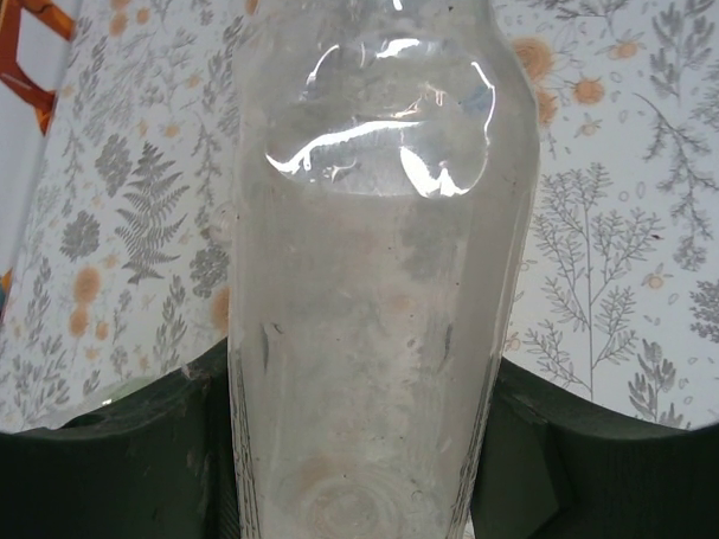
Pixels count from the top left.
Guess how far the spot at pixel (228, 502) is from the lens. 110 mm
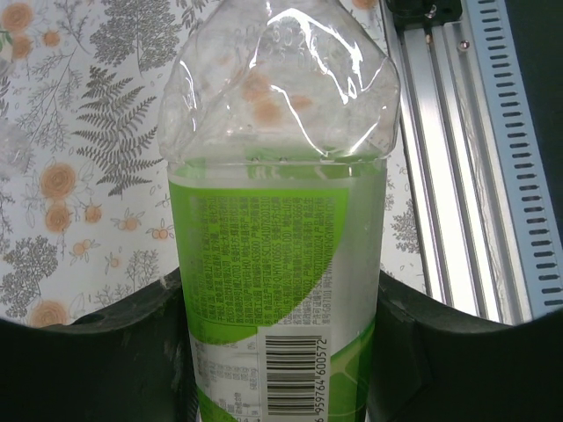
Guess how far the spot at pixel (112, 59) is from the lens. 392 mm
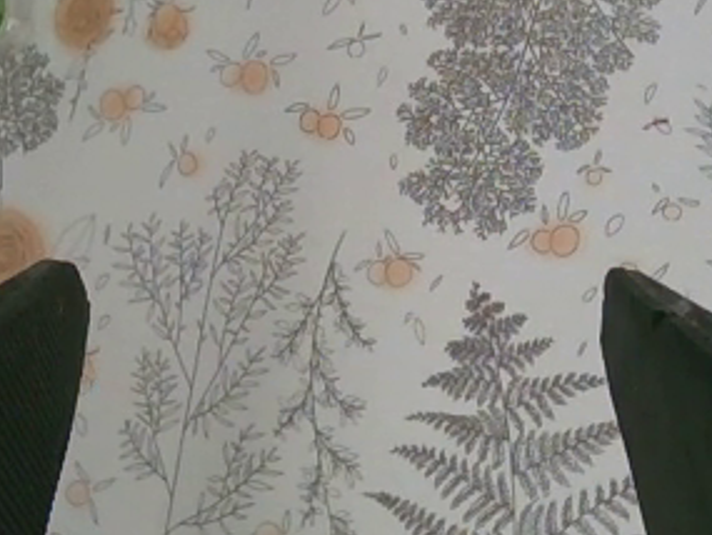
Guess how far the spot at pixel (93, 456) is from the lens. 382 mm
